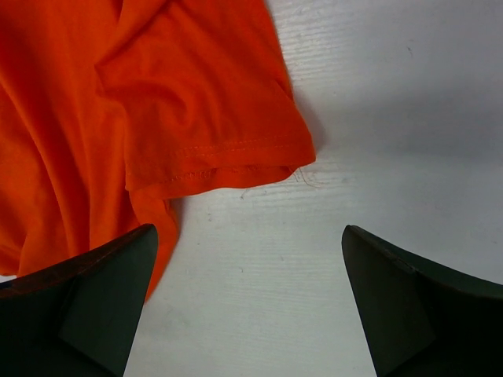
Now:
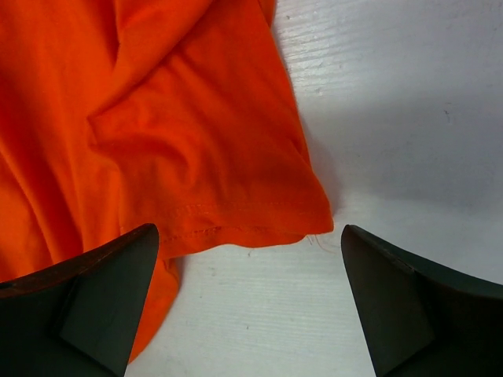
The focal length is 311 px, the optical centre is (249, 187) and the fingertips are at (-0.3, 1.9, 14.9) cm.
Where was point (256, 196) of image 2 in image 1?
[247, 135]
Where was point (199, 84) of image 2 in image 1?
[195, 30]
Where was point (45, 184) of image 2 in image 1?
[55, 137]
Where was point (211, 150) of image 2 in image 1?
[207, 93]
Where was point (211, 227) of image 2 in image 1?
[207, 169]
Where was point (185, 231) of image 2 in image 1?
[184, 172]
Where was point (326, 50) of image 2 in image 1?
out of view
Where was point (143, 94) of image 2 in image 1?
[145, 41]
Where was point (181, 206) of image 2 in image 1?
[180, 148]
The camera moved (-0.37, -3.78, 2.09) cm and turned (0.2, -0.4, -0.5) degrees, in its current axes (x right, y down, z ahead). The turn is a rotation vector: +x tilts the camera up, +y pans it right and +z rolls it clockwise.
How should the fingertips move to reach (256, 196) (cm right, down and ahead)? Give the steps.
Same point in image 1: (247, 135)
Lens distortion: small
Without the rotation = (247, 135) rotated by (-0.2, 0.4, 0.5) degrees = (250, 136)
Disparity in y = 136 - 196 = -60 px
Pixels from centre = 136 - 187 = -51 px
Depth = (focal length · move down - pixels from centre · move ahead) / disparity = (311 · (-3.78) - (-51) · 2.09) / (-60) = (-1175.58 - (-106.59)) / (-60) = -1068.99 / (-60) = 17.8 cm
Right of the camera = (x - centre x) · depth / focal length = (256 - 249) · 17.8 / 311 = 0.4 cm
Down from the camera = (y - centre y) · depth / focal length = (196 - 187) · 17.8 / 311 = 0.5 cm
From the fingertips = (right, down, depth) - fingertips = (0.4, 0.5, 17.8) - (-0.3, 1.9, 14.9) = (0.7, -1.4, 2.9) cm
Is that point where the fingertips would close? no
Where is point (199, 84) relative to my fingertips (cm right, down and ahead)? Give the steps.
Same point in image 1: (195, 30)
Lens distortion: small
Without the rotation = (195, 30) rotated by (-0.2, 0.4, 0.5) degrees = (199, 31)
Disparity in y = 31 - 84 = -53 px
Pixels from centre = 31 - 187 = -156 px
Depth = (focal length · move down - pixels from centre · move ahead) / disparity = (311 · (-3.78) - (-156) · 2.09) / (-53) = (-1175.58 - (-326.04)) / (-53) = -849.54 / (-53) = 16.0 cm
Right of the camera = (x - centre x) · depth / focal length = (199 - 249) · 16.0 / 311 = -2.6 cm
Down from the camera = (y - centre y) · depth / focal length = (84 - 187) · 16.0 / 311 = -5.3 cm
From the fingertips = (right, down, depth) - fingertips = (-2.6, -5.3, 16.0) - (-0.3, 1.9, 14.9) = (-2.3, -7.2, 1.1) cm
Is that point where the fingertips would close? no
